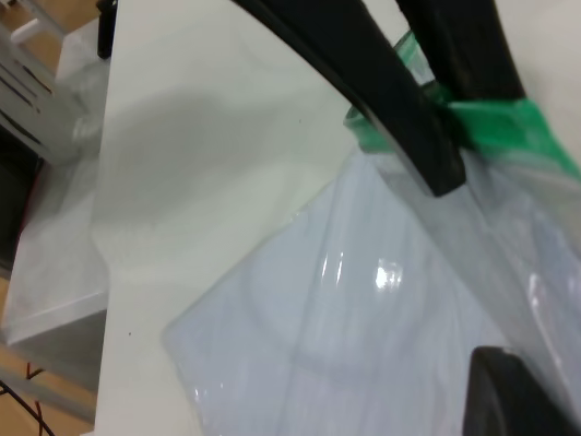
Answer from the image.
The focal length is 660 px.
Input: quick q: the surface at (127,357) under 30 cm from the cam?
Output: No.
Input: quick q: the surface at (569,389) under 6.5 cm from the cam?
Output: No.
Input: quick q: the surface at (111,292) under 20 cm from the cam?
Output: No.
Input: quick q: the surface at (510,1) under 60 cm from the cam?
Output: Yes.
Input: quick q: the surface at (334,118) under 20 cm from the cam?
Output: No.
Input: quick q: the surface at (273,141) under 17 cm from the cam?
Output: No.
